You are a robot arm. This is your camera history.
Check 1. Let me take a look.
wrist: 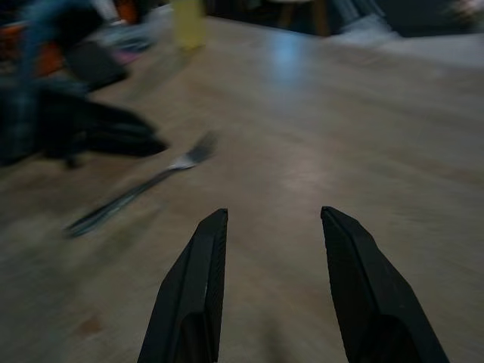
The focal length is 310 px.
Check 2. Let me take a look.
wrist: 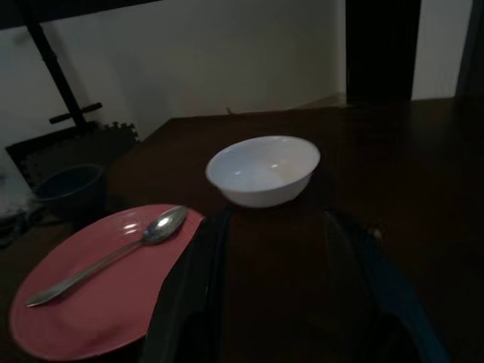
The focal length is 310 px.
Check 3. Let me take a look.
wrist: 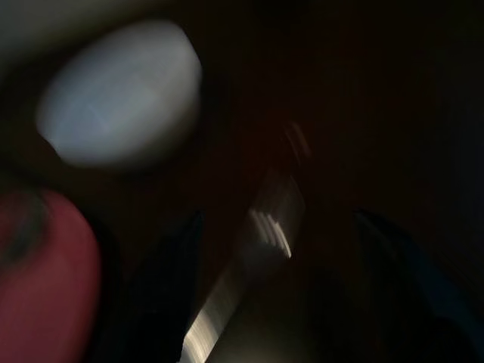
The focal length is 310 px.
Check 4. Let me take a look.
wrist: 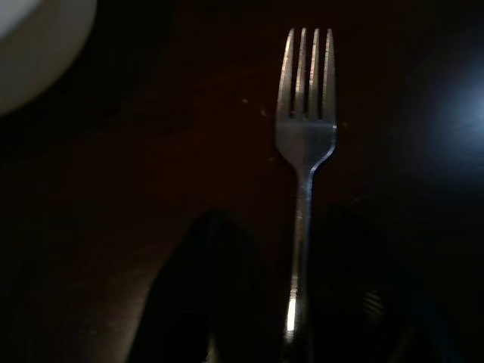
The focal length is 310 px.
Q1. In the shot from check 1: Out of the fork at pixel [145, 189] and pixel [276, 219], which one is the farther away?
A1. the fork at pixel [145, 189]

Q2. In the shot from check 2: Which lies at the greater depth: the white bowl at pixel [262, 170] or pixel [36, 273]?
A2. the white bowl at pixel [262, 170]

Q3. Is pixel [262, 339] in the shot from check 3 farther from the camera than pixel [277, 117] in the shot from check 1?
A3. no

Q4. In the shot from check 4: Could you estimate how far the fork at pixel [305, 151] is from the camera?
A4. about 4.2 in

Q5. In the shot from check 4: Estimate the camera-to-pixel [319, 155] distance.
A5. about 4.2 in

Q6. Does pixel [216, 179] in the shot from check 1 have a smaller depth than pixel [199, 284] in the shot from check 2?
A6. no

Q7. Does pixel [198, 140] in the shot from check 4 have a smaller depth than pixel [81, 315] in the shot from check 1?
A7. yes

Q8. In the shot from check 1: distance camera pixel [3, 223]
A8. about 10.7 in

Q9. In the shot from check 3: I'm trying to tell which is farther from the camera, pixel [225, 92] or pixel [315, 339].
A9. pixel [225, 92]

